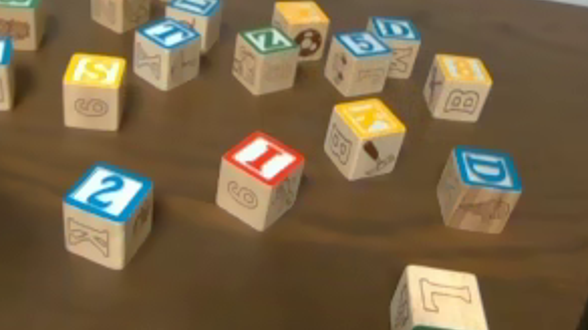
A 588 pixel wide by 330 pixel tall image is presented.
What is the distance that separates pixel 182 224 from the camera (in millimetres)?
315

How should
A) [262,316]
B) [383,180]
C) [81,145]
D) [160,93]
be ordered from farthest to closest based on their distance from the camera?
[160,93], [383,180], [81,145], [262,316]

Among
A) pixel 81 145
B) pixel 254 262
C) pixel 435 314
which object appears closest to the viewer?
pixel 435 314

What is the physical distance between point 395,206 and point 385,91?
11.1cm

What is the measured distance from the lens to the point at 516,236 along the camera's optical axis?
1.155ft

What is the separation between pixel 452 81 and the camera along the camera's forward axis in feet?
1.335

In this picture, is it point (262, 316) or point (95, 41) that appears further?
point (95, 41)

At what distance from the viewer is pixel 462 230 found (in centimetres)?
34.7

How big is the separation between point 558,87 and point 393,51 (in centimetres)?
13.6

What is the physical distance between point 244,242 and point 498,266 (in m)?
0.126

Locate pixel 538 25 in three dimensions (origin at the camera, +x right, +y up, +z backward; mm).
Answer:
(206, 119, -561)

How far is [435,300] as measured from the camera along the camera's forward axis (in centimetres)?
26.6

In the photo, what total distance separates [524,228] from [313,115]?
0.441 feet

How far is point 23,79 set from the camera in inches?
14.96

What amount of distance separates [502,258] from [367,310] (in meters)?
0.084

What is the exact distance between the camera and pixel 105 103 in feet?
1.127

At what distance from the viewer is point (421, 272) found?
27.7cm

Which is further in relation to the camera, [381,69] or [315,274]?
[381,69]

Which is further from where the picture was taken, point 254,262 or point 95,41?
point 95,41

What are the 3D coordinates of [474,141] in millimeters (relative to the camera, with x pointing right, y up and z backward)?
(110, 15, -411)

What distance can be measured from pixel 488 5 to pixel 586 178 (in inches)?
9.06

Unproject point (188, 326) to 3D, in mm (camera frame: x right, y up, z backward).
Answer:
(-44, -67, -272)

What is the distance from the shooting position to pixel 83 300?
0.272 metres
